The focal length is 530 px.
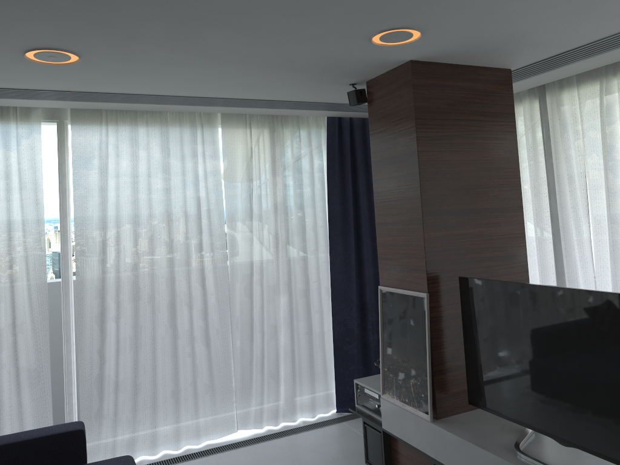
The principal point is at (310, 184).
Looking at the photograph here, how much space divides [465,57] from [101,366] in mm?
3189

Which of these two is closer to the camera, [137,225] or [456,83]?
[456,83]

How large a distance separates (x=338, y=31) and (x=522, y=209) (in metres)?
1.71

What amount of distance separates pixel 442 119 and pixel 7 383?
3.35 meters

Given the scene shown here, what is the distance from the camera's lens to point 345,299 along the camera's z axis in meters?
4.67

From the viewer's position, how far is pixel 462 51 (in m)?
3.02

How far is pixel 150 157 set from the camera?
4075 mm

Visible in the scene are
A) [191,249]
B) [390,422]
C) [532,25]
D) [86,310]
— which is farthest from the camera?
[191,249]

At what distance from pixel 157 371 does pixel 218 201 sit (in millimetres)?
1343

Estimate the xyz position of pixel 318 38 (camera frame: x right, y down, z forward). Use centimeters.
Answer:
(4, -72, 265)

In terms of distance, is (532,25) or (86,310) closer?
(532,25)

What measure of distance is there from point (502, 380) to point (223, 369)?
225cm

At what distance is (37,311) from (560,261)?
149 inches

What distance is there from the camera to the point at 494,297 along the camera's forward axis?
2.77 m

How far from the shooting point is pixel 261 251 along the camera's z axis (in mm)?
4386

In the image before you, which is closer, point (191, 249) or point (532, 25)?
point (532, 25)

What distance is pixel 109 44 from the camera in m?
2.56

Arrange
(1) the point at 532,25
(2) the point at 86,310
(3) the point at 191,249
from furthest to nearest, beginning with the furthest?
(3) the point at 191,249 > (2) the point at 86,310 > (1) the point at 532,25

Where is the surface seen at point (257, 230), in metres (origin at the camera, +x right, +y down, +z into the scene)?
(-0.44, 0.38, 4.42)

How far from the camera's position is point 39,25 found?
2.28 metres

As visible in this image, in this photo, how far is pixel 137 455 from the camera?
386 centimetres

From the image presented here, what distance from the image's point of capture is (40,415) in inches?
145

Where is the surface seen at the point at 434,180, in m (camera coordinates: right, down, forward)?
(0.72, -0.03, 3.11)
